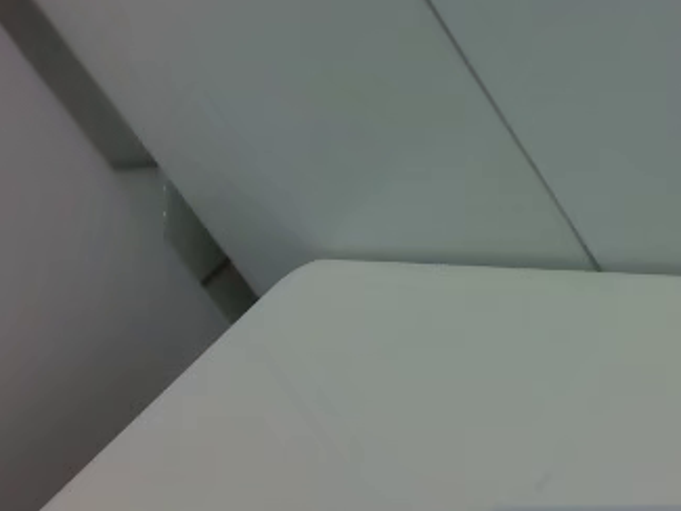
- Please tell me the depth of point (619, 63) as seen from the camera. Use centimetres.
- Looks like 48.9 centimetres.
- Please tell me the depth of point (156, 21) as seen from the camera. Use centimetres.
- Looks like 77.2 centimetres.
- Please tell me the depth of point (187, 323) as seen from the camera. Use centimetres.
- Looks like 110.7 centimetres.
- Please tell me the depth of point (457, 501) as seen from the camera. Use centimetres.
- Looks like 52.1 centimetres.
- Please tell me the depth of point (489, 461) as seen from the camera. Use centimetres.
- Looks like 53.1 centimetres.
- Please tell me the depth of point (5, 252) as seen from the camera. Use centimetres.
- Looks like 98.1 centimetres.
